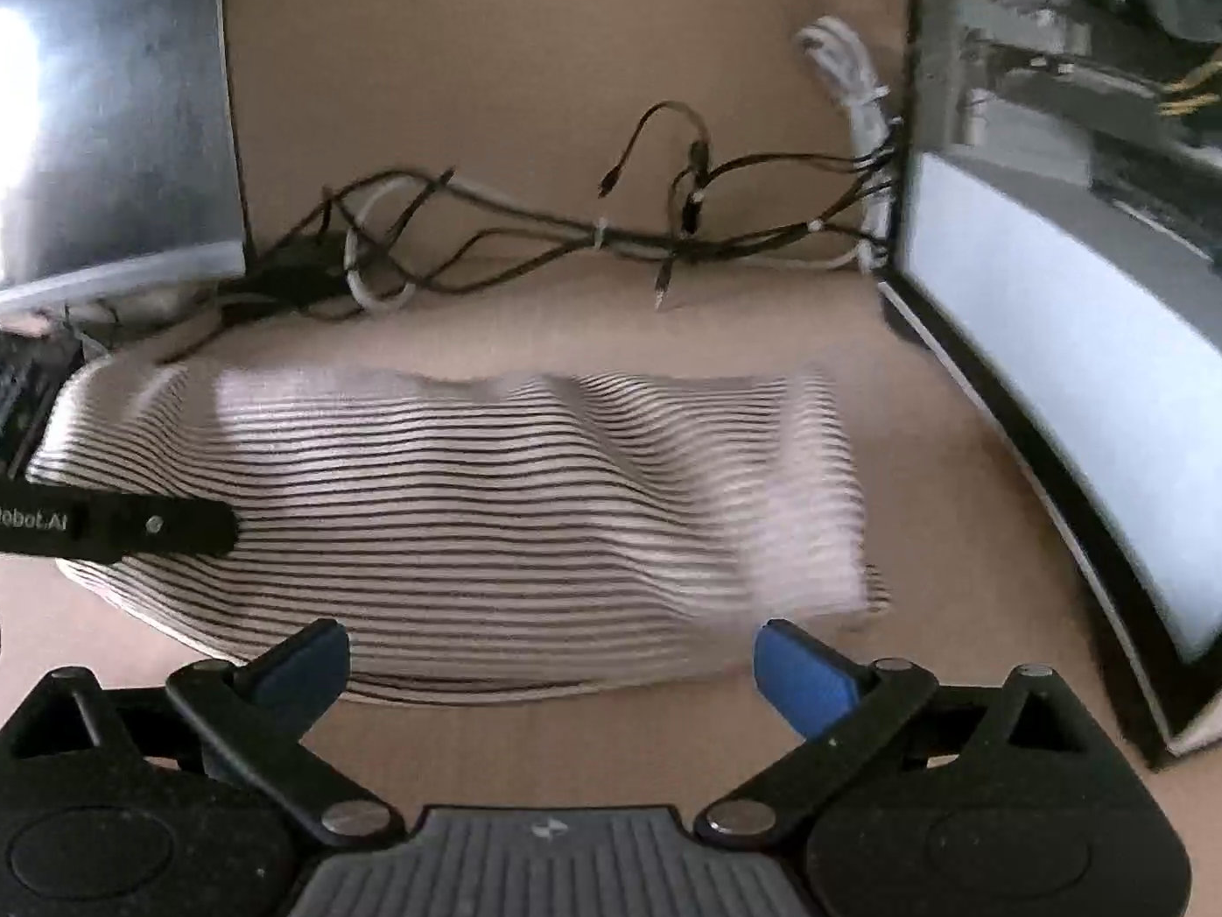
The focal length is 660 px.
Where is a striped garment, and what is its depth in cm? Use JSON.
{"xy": [515, 535], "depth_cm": 18.4}
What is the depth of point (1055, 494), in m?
0.217
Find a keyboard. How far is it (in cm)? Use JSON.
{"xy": [4, 393], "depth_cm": 30.7}
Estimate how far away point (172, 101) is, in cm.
23.6
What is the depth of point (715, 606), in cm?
17.1
